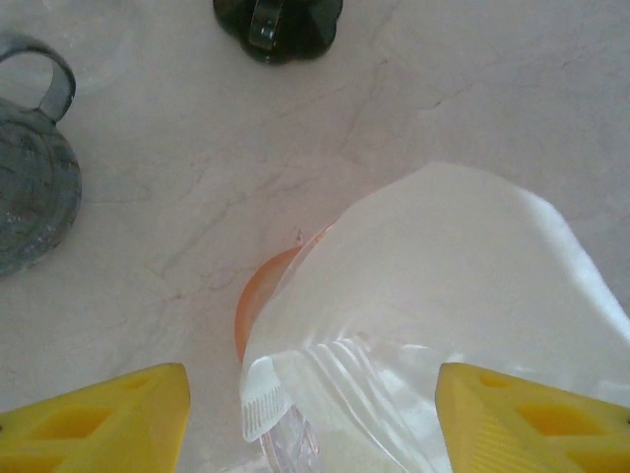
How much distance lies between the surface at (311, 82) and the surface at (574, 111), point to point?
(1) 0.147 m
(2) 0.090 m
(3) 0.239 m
3
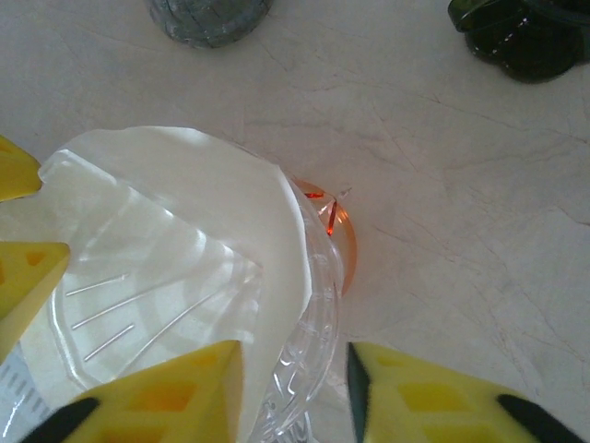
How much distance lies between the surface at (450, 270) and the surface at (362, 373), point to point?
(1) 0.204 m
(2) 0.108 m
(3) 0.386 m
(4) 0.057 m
1
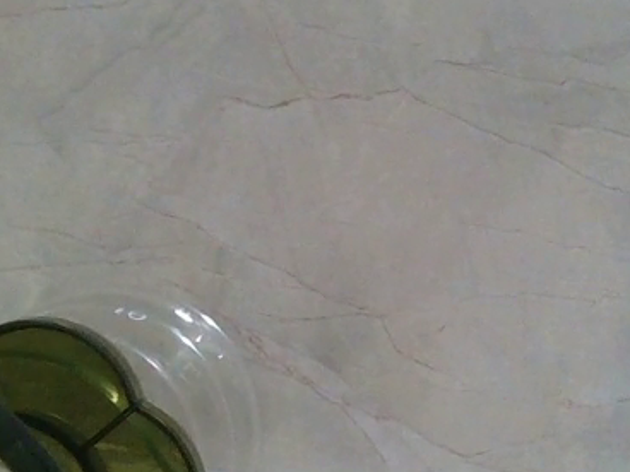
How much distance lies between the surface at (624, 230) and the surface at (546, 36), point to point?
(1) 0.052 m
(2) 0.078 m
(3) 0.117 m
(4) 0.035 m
2
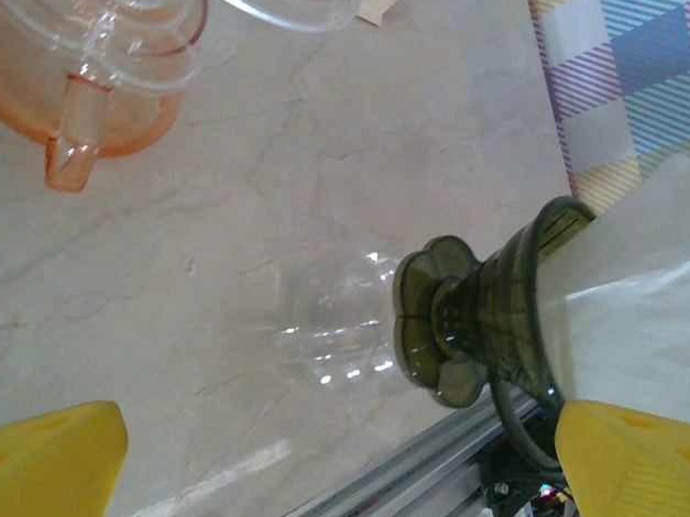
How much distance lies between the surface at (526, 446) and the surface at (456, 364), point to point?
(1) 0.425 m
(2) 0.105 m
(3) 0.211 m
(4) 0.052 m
4
